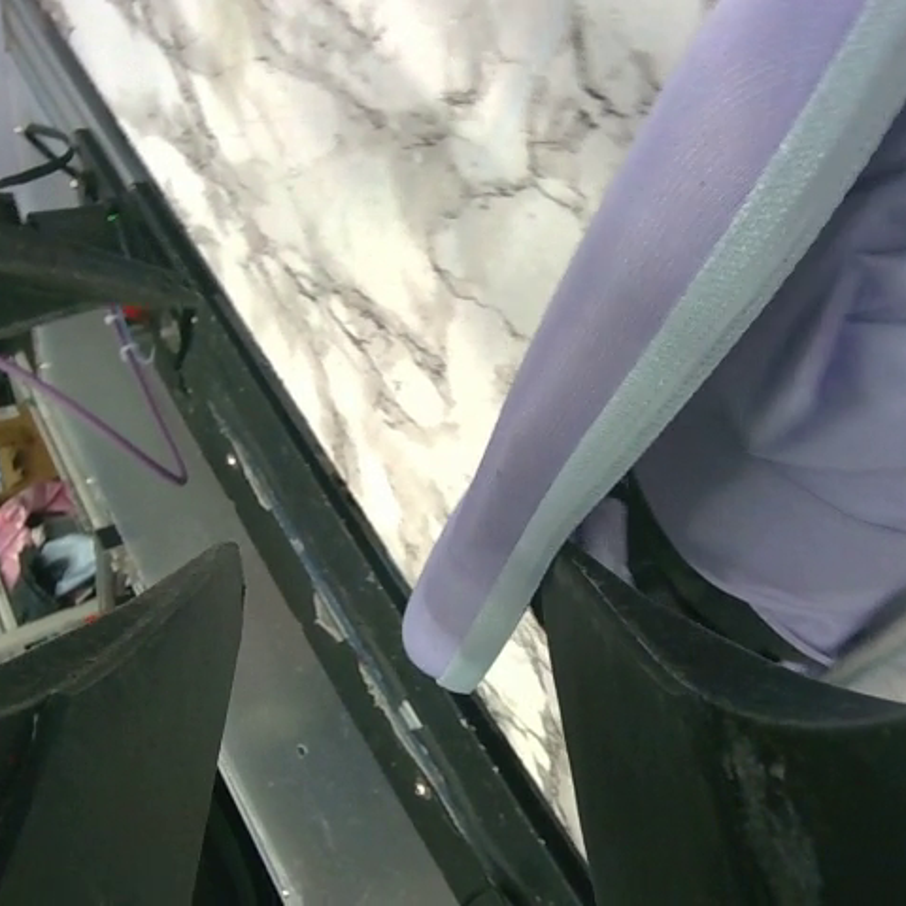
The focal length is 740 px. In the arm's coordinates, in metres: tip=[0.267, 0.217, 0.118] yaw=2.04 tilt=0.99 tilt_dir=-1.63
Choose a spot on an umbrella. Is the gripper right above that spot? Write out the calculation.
Umbrella: pixel (814, 380)
Where the gripper would land: (432, 538)
Gap right in the image ≈ 0.038 m
Gap up in the image ≈ 0.029 m
Image right, in the arm's axes = (cos(yaw), sin(yaw)) = (cos(2.04), sin(2.04)) = (-0.452, 0.892)
Image up, in the arm's axes = (-sin(yaw), cos(yaw)) = (-0.892, -0.452)
Move = gap right × image right + gap up × image up = 0.038 × (-0.452, 0.892) + 0.029 × (-0.892, -0.452) = (-0.043, 0.021) m
Goal = tip + move = (0.267, 0.217) + (-0.043, 0.021) = (0.224, 0.238) m
Distance to move = √((-0.043)² + 0.021²) = 0.048 m
Lined up (within 0.02 m)? 0.048 ≥ 0.02, so no
